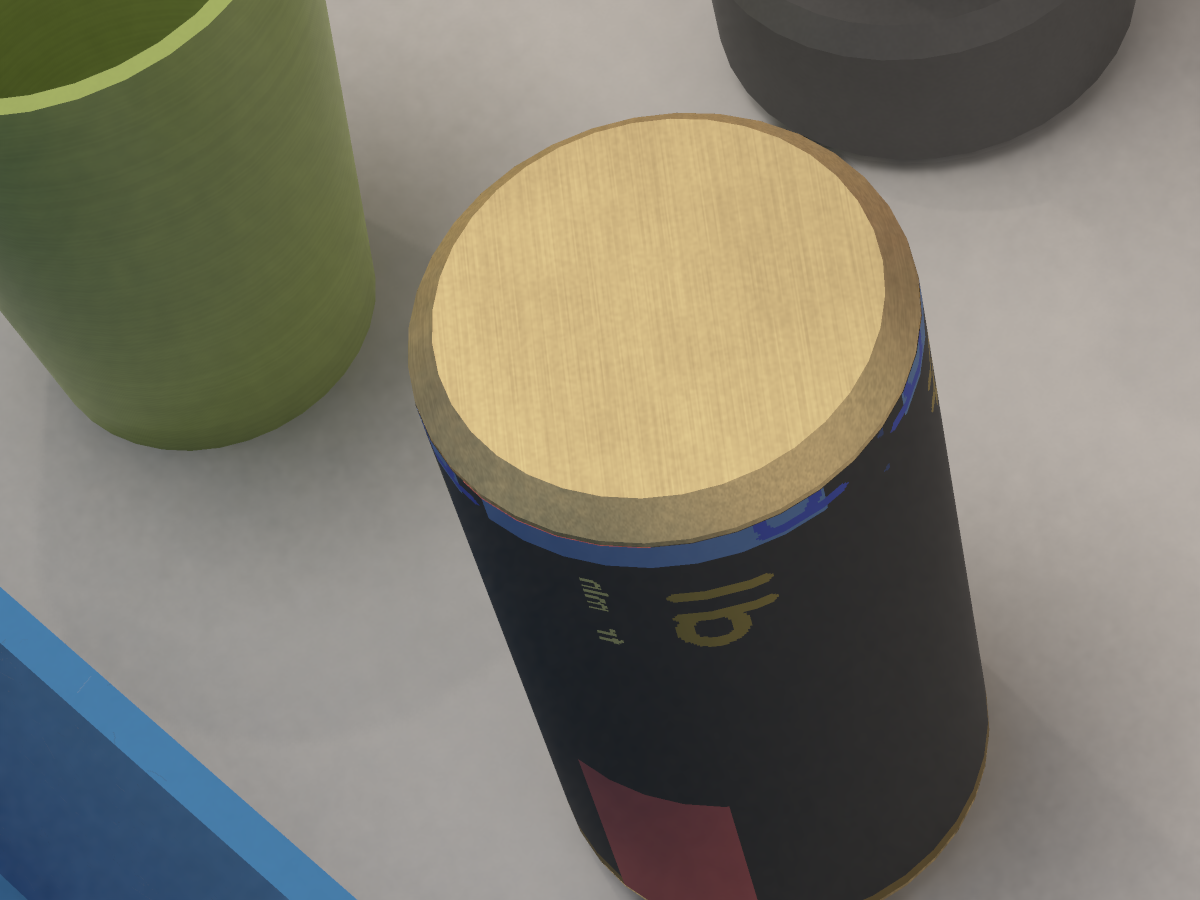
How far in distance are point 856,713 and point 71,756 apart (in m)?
0.124

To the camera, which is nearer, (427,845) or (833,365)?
(833,365)

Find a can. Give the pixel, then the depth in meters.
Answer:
[712, 505], 0.443 meters

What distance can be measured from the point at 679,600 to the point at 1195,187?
183 mm

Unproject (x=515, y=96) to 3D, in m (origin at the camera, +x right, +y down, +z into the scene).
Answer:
(-0.015, -0.062, 0.637)

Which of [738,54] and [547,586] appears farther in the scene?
[738,54]

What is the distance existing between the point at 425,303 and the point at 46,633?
3.68 inches

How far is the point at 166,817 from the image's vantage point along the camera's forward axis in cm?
39.1

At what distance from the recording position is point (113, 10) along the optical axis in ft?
1.976

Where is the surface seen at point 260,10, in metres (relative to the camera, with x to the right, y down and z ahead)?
(-0.049, -0.063, 0.524)

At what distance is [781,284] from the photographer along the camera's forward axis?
17.99 inches

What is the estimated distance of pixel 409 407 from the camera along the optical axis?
1.987 ft

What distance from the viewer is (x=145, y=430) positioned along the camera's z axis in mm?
604

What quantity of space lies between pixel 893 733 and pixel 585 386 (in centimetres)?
8.1

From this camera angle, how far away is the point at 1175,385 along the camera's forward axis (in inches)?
22.96

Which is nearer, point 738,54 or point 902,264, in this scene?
point 902,264

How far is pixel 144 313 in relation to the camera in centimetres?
56.5

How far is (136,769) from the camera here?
382 millimetres
